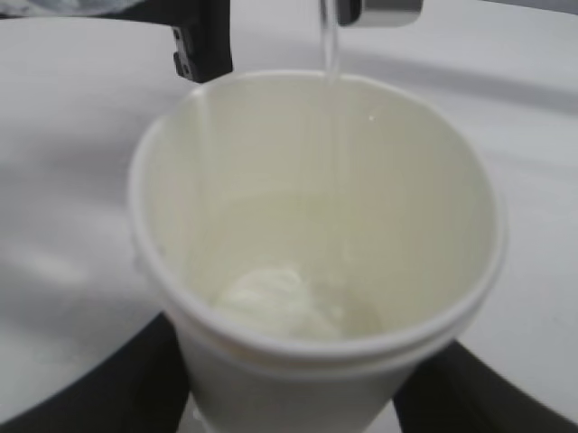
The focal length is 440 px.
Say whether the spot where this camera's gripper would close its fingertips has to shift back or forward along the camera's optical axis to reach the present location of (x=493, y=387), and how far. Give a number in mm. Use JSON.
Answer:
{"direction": "back", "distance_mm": 42}

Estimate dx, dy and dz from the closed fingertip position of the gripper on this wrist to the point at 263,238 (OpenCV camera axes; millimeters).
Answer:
(-11, -19, 30)

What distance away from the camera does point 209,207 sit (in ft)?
0.42

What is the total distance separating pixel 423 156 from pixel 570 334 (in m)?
0.13

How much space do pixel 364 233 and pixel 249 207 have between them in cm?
3.7

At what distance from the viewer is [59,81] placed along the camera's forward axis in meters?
0.35

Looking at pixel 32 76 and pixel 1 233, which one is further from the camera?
pixel 32 76

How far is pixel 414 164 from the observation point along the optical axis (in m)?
0.11

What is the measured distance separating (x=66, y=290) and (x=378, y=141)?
15.1 cm

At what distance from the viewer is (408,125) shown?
110mm

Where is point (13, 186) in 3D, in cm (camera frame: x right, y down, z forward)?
(-15.1, -0.8, 24.7)

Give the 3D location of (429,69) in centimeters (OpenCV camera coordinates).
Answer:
(12.8, -12.1, 40.6)

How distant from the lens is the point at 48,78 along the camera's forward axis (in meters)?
0.35

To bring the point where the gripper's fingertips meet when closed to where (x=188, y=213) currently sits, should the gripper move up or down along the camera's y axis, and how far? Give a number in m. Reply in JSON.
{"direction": "up", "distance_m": 0.029}

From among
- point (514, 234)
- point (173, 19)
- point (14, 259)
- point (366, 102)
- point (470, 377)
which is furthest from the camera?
point (514, 234)

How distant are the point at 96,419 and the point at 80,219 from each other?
0.18 meters

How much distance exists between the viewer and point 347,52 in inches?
16.91

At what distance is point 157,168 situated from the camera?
0.10 m

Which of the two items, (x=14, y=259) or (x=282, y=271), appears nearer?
(x=282, y=271)

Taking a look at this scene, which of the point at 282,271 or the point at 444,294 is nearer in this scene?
the point at 444,294

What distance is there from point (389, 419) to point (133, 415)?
0.11 meters

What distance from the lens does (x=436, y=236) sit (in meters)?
0.11

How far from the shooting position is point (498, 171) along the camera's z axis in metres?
0.28

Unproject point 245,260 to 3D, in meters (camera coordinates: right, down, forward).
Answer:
(-0.015, 0.020, 0.154)

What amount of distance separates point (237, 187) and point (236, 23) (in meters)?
0.40

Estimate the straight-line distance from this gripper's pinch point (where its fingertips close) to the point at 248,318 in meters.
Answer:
0.03

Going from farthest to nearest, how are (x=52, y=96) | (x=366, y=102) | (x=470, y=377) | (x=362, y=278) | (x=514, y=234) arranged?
1. (x=52, y=96)
2. (x=514, y=234)
3. (x=362, y=278)
4. (x=366, y=102)
5. (x=470, y=377)
